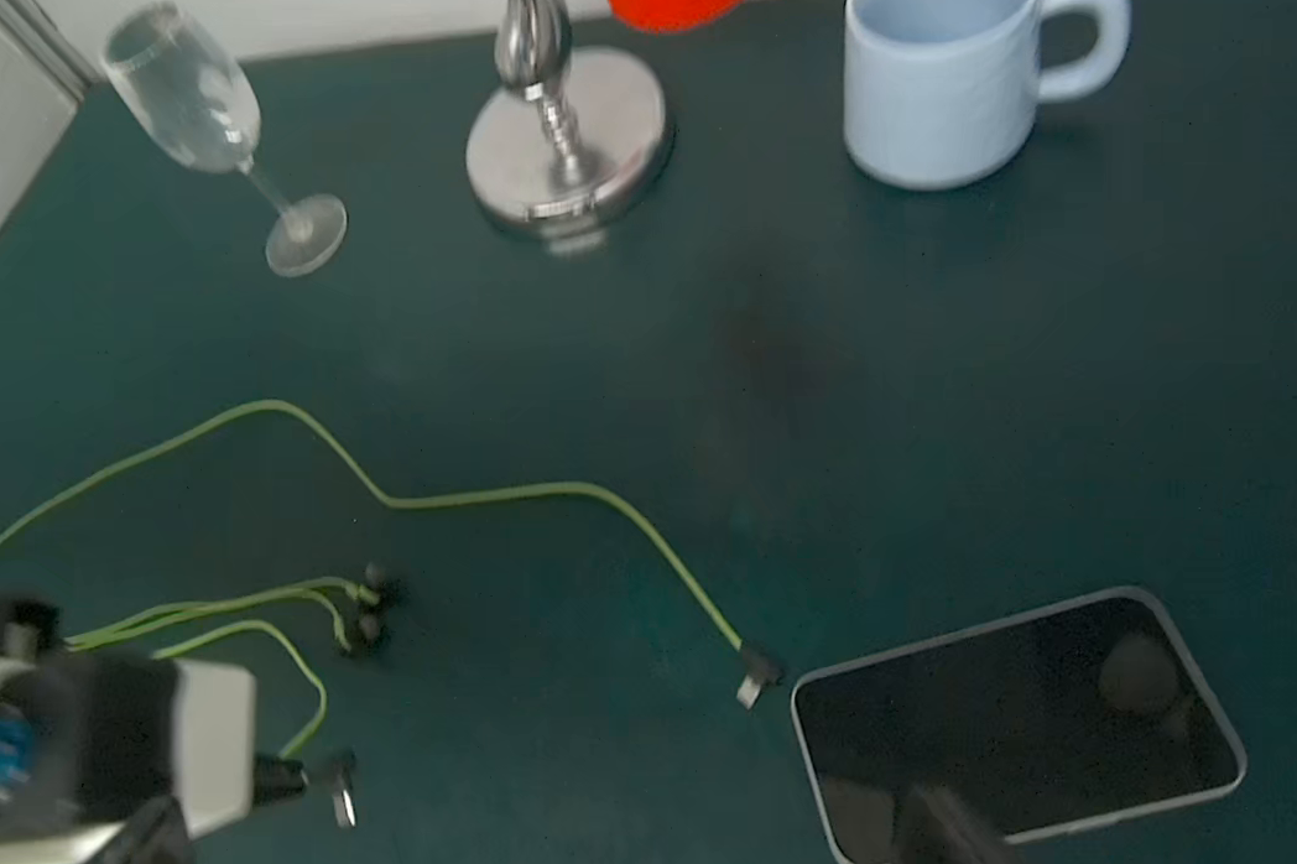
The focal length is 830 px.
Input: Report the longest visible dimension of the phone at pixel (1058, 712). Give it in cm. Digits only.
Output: 14.7
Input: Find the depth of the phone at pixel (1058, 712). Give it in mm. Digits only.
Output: 320
